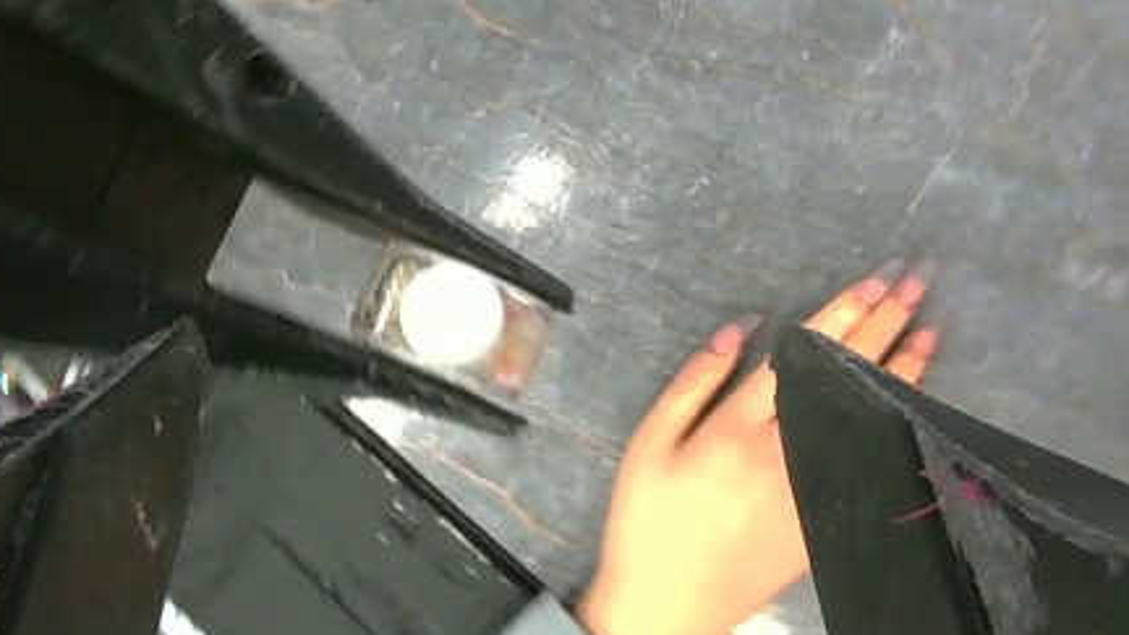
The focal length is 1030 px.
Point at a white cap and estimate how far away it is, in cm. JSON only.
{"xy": [450, 312], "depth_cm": 18.4}
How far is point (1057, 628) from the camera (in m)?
0.074
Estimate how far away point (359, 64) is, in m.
0.491
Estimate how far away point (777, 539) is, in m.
0.402
